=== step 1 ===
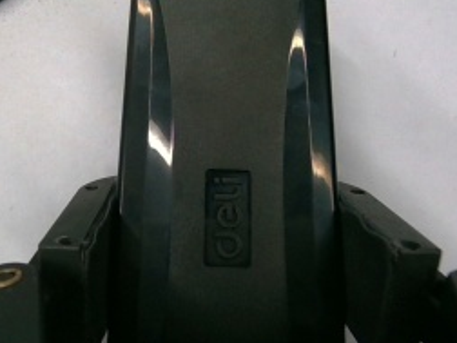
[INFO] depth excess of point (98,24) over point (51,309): 61mm
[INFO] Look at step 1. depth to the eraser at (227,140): 79mm
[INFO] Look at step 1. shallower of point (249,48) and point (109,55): point (249,48)
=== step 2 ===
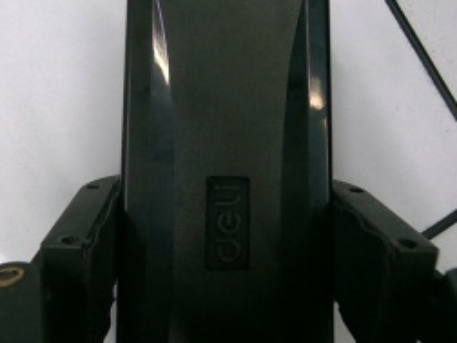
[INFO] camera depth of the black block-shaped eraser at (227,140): 80mm
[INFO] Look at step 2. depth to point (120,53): 120mm
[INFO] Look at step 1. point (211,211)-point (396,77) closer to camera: point (211,211)
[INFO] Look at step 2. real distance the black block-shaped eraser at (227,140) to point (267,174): 11mm
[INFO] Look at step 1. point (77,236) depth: 63mm
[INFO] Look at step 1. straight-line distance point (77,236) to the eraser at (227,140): 34mm
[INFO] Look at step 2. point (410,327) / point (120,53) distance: 103mm
